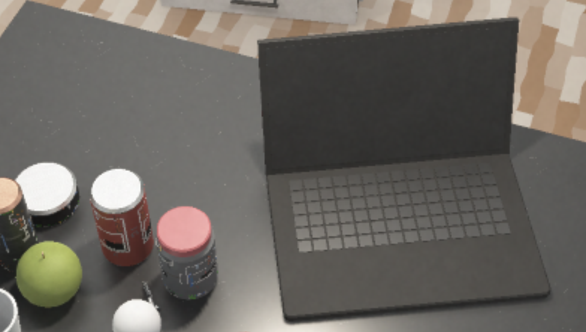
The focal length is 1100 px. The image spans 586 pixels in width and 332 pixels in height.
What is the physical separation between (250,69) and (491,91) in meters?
0.35

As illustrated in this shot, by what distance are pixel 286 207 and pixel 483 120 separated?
0.909 feet

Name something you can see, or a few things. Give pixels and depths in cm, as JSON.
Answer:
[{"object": "can", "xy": [121, 217], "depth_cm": 128.9}]

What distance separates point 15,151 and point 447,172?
0.58 metres

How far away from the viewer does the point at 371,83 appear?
4.553 feet

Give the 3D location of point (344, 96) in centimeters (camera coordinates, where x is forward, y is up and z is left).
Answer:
(139.4, 8.8, -6.5)

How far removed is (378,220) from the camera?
4.610 feet

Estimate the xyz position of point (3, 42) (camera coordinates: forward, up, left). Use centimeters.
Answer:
(161.4, 18.3, 42.9)

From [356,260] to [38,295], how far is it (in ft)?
1.27

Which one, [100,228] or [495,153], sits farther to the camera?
[495,153]

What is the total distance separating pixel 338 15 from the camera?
2.73 m

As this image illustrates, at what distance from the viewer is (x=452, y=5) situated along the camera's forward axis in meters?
2.80

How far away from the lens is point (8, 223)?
128.5cm

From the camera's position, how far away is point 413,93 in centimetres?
140.3

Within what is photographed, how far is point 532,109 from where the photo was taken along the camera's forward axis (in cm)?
258.5

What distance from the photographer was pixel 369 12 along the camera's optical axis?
9.124ft
